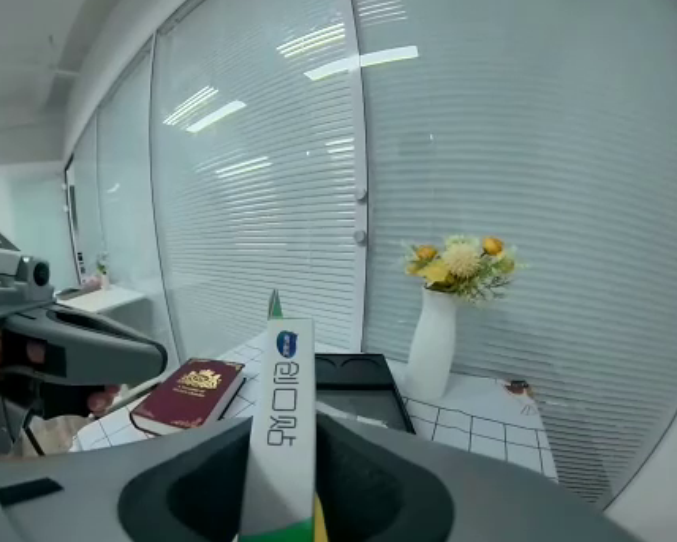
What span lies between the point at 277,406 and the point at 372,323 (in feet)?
2.023

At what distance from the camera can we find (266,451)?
0.069 m

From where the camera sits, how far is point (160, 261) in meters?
1.054

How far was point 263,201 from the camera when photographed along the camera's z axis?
74.9cm

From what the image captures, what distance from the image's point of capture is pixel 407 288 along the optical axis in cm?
63.1

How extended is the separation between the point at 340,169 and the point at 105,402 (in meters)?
0.675

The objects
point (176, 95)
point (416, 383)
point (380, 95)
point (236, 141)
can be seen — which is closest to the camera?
point (416, 383)

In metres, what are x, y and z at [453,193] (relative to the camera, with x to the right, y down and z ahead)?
(0.273, -0.183, 0.553)

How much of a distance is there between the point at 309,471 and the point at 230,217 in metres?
0.886

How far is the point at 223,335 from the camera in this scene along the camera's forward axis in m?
0.940

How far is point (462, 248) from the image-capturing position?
414 millimetres

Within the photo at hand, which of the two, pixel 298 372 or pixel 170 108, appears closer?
pixel 298 372

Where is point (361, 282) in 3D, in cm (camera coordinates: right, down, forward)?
(6.3, 3.0, 65.7)

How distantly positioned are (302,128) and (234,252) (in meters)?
0.484

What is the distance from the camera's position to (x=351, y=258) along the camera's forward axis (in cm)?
67.2

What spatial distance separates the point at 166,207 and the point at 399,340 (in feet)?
3.803

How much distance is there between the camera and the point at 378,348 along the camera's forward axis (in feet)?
2.254

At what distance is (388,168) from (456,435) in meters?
0.604

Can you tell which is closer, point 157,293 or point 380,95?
point 380,95

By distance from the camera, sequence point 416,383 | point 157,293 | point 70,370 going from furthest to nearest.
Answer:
1. point 157,293
2. point 416,383
3. point 70,370

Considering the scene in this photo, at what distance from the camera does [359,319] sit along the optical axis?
0.678 metres

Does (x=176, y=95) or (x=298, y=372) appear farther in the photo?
(x=176, y=95)

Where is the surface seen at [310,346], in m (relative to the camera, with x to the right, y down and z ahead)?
(-0.012, 0.035, 0.105)
